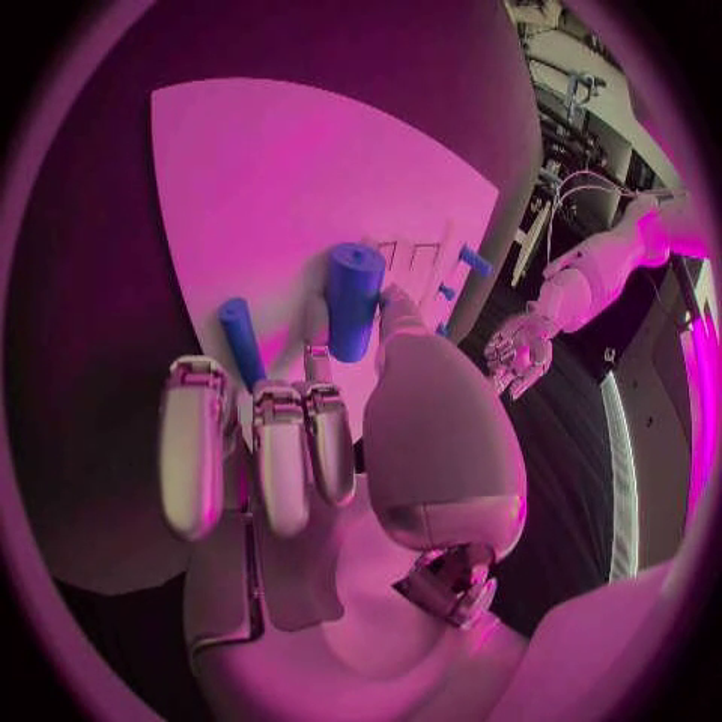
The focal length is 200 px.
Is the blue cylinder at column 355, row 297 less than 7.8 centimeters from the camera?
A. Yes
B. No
B

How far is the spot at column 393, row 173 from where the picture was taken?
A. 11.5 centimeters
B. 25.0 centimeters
A

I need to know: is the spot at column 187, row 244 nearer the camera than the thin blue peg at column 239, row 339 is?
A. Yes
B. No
A

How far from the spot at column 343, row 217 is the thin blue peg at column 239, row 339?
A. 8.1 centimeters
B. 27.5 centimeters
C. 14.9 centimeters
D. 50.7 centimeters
A

